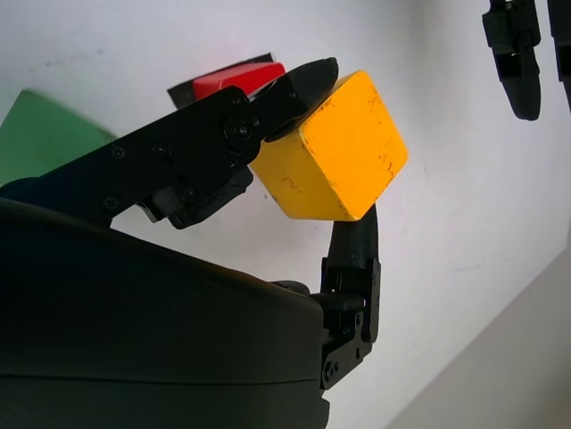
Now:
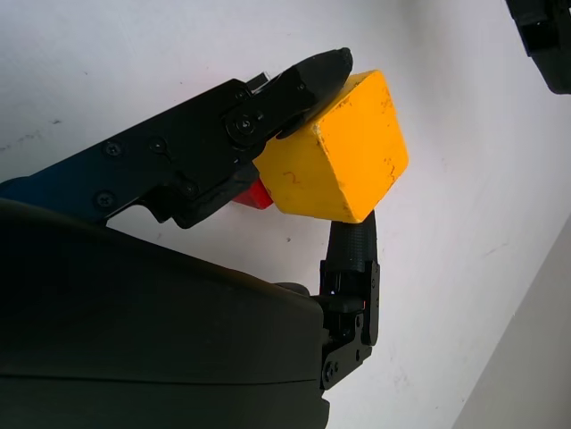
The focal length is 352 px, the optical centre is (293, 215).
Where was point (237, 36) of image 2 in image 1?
[254, 19]
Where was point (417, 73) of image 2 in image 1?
[413, 87]
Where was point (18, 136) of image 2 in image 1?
[71, 55]
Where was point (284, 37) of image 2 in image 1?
[293, 29]
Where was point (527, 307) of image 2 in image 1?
[491, 336]
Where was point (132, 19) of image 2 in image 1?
out of view
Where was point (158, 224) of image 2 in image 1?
hidden
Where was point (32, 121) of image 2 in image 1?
[83, 47]
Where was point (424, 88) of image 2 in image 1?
[417, 101]
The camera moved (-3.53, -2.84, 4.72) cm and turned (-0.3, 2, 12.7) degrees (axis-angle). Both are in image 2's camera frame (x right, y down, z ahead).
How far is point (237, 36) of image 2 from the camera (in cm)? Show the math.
In image 1: (254, 19)
Lens distortion: small
Without the rotation = (254, 19) rotated by (0.3, -2, -12.7) degrees = (199, 30)
Shift in x = 199 − 237 = -38 px
Pixels from centre = 199 − 293 = -94 px
Depth = (focal length × move right − pixels from centre × move ahead) / shift = (352 × (-3.53) − (-94) × 4.72) / (-38) = (-1242.56 − (-443.68)) / (-38) = -798.88 / (-38) = 21.0 cm
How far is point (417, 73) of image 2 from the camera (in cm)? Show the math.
In image 1: (413, 87)
Lens distortion: small
Without the rotation = (413, 87) rotated by (0.3, -2, -12.7) degrees = (369, 64)
Shift in x = 369 − 417 = -48 px
Pixels from centre = 369 − 293 = 76 px
Depth = (focal length × move right − pixels from centre × move ahead) / shift = (352 × (-3.53) − 76 × 4.72) / (-48) = (-1242.56 − 358.72) / (-48) = -1601.28 / (-48) = 33.4 cm
